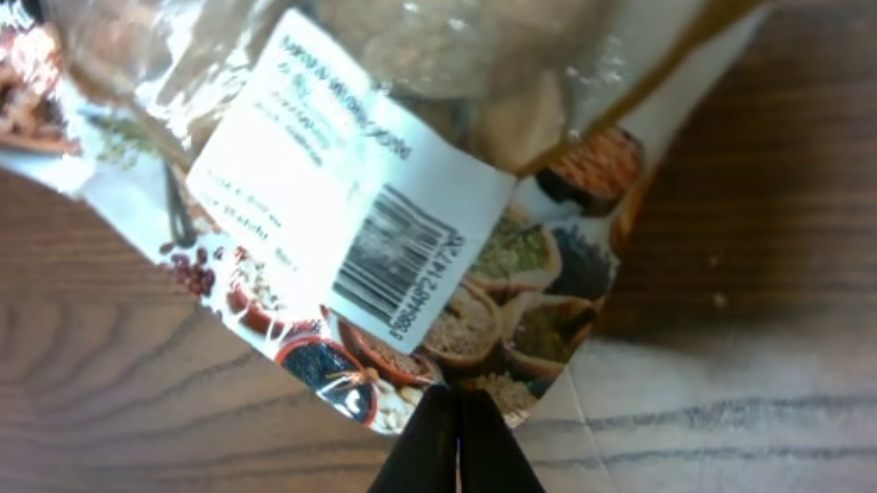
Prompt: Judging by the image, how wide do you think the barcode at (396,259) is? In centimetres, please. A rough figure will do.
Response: The breadth of the barcode at (396,259) is about 1 cm.

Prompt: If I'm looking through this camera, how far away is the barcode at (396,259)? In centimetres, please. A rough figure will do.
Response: The distance from the camera to the barcode at (396,259) is 8 cm.

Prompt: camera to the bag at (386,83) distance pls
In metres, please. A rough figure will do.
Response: From the viewpoint of this photo, the bag at (386,83) is 0.08 m away.

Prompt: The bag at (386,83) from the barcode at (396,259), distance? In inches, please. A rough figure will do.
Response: In the real scene, the bag at (386,83) and the barcode at (396,259) are separated by 1 in, point to point.

